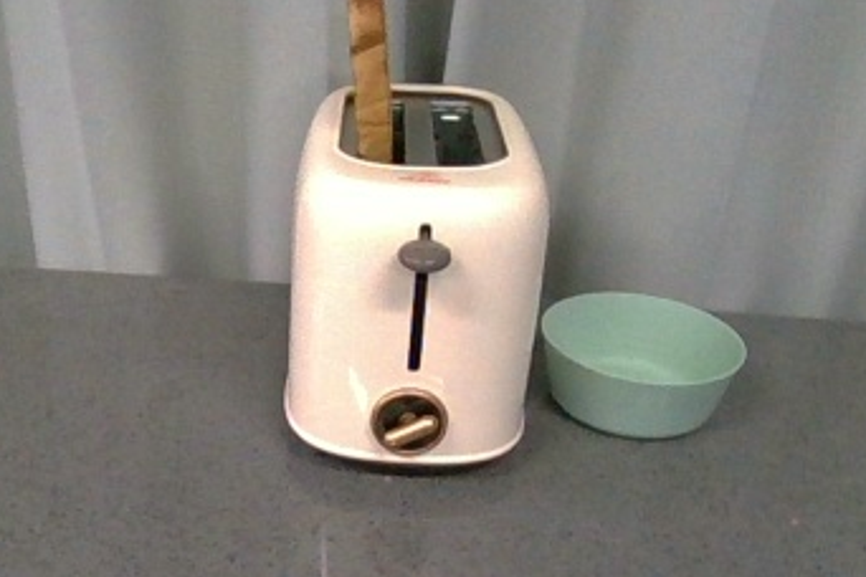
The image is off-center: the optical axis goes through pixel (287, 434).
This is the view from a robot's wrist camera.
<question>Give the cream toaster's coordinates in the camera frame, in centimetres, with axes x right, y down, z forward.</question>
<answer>(6.1, -7.4, 48.2)</answer>
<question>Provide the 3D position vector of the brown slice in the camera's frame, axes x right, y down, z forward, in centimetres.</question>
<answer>(4.3, -20.3, 52.0)</answer>
